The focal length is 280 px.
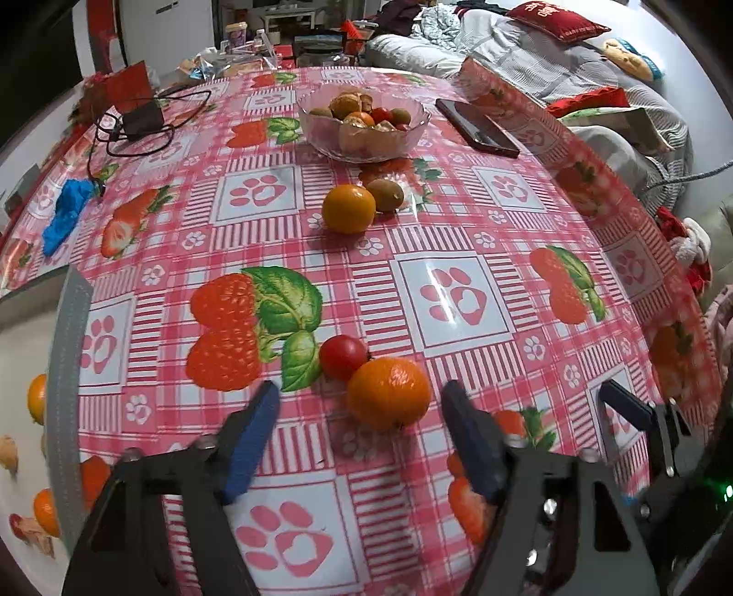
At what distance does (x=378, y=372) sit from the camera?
11.3 cm

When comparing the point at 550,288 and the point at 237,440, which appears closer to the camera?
the point at 237,440

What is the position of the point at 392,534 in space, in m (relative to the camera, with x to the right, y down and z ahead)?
(0.016, 0.110, 0.107)

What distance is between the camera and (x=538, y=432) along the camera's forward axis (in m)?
0.136

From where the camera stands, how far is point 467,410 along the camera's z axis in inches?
3.78

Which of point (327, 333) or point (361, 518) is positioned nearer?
point (361, 518)

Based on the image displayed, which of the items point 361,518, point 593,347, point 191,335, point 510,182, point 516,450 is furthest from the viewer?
point 510,182

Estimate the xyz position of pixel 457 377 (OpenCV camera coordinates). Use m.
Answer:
(0.055, 0.036, 0.149)

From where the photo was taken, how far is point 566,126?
0.241m

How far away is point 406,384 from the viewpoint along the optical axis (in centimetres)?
11.1

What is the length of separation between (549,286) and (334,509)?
21.8cm

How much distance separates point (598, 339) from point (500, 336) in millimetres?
110

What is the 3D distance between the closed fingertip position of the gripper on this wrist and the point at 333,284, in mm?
67

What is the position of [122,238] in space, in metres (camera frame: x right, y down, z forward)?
(-0.208, -0.065, 0.176)

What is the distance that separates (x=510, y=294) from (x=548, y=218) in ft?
0.440

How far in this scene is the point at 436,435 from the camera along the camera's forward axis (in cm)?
13.3

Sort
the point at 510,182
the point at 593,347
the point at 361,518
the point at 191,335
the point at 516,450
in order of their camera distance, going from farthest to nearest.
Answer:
the point at 510,182
the point at 593,347
the point at 191,335
the point at 361,518
the point at 516,450

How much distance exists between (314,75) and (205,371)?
523 mm

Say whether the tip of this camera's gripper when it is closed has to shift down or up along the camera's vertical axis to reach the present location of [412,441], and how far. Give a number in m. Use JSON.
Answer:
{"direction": "down", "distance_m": 0.031}

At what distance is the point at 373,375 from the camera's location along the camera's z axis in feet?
0.370

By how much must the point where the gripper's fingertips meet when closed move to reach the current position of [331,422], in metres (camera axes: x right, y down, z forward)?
(-0.013, 0.020, 0.002)

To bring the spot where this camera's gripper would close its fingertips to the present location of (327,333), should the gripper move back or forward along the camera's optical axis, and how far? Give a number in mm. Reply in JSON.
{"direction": "forward", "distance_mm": 24}

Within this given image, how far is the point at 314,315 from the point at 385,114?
0.211 meters

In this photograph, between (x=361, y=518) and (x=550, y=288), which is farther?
(x=550, y=288)

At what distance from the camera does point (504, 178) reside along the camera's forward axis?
257 millimetres

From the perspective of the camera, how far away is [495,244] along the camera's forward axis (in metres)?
0.203

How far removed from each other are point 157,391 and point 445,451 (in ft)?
0.536
